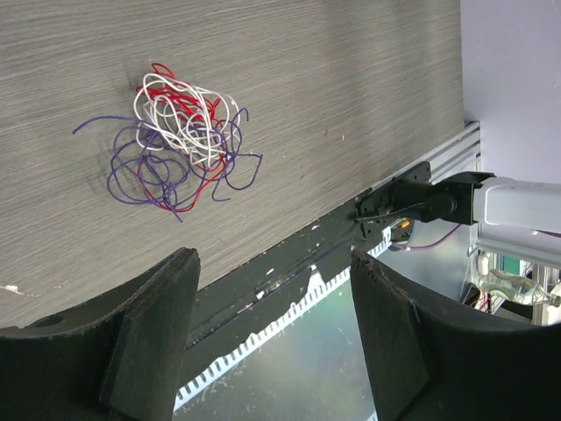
point <474, 177> further than 100 cm from cam
nope
Relative to the camera, is point <72, 294> nearer than point <48, 26>?
nope
What is the direct line distance between point <48, 26> and point <200, 345>? Report lengths in cm. No need to be exact.
35 cm
Need depth of point <453, 254> from the camera. Report lengths in cm. No need to be exact.
78 cm
